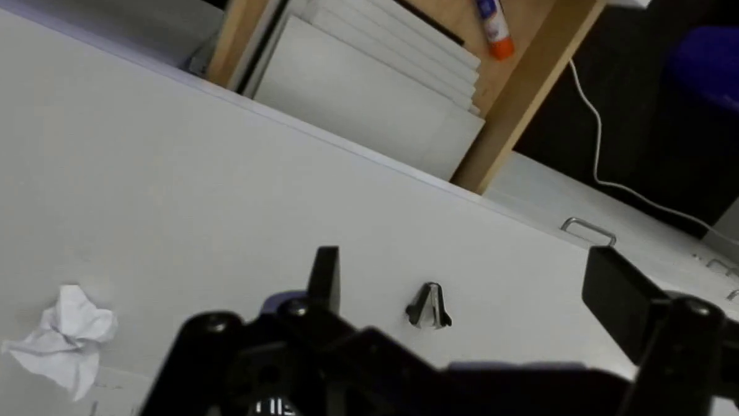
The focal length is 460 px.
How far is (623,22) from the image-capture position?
1.287m

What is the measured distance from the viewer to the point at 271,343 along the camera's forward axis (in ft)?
0.365

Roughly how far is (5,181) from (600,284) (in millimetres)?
477

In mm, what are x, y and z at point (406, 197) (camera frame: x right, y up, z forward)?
(39, 11, 483)

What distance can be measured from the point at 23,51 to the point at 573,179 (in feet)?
4.436

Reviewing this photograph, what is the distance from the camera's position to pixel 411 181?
1.561 feet

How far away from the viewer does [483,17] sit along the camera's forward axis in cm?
55.7

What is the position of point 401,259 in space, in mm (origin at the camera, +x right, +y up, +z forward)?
(37, -59, 520)

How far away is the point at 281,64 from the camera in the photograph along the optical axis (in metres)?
0.515

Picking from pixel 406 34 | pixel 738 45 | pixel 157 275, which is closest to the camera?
pixel 157 275

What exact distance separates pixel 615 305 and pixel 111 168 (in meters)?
0.423

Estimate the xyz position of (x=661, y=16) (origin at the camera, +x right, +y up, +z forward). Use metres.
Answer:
(0.834, 0.547, 1.298)

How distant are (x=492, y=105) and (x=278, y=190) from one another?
0.308 metres

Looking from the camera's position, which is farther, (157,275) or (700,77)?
(700,77)

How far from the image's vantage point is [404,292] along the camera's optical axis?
541 mm

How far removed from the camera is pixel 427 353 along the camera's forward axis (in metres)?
0.590

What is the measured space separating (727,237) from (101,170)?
1826 millimetres

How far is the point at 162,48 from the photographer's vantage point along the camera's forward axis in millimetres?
491

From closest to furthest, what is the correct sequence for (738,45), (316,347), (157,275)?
(316,347) → (157,275) → (738,45)

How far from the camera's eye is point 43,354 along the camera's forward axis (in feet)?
1.360

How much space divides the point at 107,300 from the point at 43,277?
0.061 m

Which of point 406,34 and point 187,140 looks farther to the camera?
point 406,34

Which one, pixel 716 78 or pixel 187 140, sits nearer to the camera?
pixel 187 140
